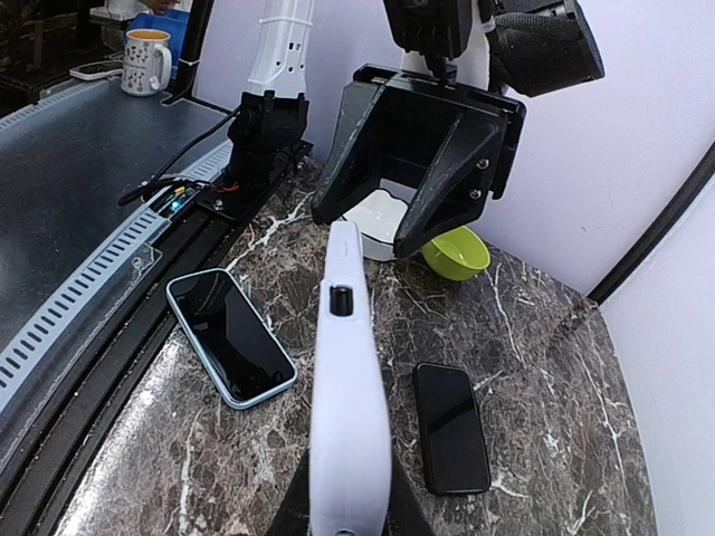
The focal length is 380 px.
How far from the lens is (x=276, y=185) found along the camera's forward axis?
56.8 cm

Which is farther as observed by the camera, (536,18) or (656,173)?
(656,173)

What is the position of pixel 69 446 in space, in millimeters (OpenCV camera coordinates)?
(-216, 138, 222)

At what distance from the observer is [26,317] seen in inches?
10.58

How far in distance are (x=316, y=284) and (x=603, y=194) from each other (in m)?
0.60

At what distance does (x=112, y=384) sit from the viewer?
274 mm

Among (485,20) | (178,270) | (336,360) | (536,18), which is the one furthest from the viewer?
(178,270)

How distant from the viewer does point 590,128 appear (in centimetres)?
57.5

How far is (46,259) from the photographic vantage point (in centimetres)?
31.8

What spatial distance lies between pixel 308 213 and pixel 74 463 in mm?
431

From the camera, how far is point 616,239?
0.69 meters

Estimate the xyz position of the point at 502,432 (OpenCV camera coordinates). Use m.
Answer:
(0.180, 0.190, 0.391)

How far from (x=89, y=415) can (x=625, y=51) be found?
0.89 meters

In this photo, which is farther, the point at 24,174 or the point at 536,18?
the point at 24,174

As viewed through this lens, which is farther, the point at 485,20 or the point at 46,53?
the point at 46,53

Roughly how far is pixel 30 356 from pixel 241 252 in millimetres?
263

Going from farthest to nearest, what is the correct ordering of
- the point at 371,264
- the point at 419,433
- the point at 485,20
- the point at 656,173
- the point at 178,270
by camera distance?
1. the point at 656,173
2. the point at 371,264
3. the point at 178,270
4. the point at 419,433
5. the point at 485,20

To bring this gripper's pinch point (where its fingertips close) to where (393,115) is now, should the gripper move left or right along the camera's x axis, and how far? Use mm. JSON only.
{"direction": "right", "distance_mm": 25}

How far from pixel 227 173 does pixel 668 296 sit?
817mm

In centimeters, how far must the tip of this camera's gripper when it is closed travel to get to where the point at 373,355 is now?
4.1

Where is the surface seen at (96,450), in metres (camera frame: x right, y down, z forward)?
(-0.194, 0.141, 0.230)

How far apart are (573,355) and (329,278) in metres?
0.61

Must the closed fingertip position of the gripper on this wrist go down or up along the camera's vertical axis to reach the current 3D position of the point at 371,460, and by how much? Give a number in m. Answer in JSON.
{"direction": "up", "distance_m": 0.024}

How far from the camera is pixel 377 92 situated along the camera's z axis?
0.18 metres

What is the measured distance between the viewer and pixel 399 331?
450mm

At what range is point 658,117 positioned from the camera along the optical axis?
51.9 cm

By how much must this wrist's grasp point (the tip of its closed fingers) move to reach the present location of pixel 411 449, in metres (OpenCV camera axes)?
(0.062, 0.124, 0.247)
